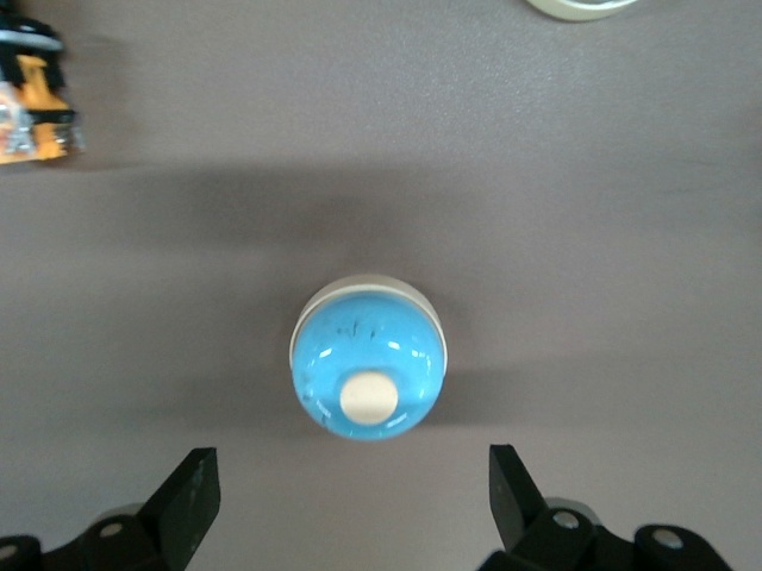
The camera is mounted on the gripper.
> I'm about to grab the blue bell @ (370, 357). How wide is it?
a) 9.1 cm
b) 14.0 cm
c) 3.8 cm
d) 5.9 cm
d) 5.9 cm
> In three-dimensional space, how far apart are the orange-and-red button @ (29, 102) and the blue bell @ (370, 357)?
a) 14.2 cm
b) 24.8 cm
a) 14.2 cm
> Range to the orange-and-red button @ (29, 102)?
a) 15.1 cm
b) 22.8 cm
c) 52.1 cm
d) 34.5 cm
a) 15.1 cm
